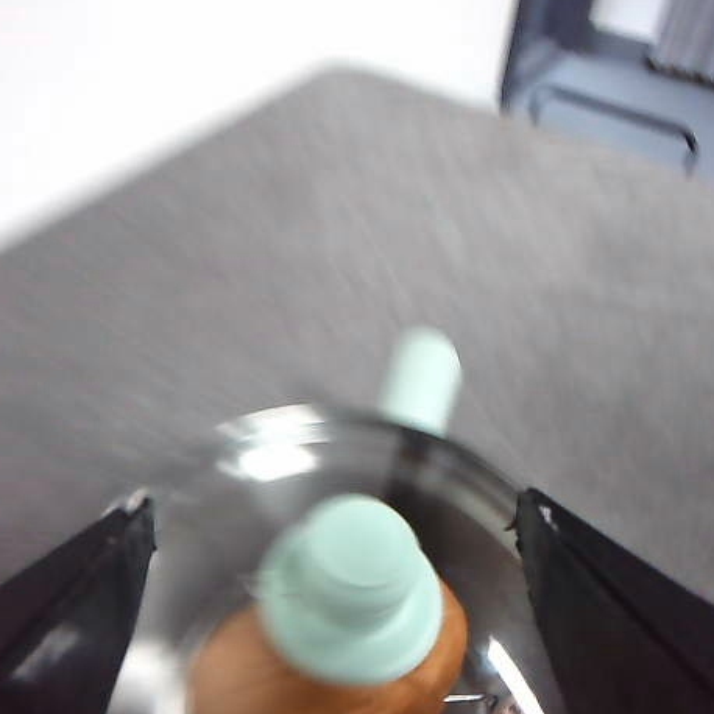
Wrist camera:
| the orange-brown potato at (x=234, y=677) left/right from fingers | left 31mm |
| the orange-brown potato at (x=234, y=677) depth along approach from the jaw tips | 56mm |
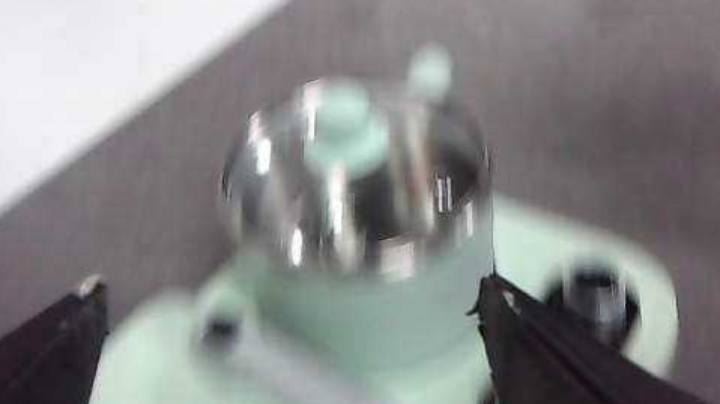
| the steamer at (x=358, y=293) left/right from fingers | right 32mm |
| the steamer at (x=358, y=293) depth along approach from the jaw tips | 193mm |
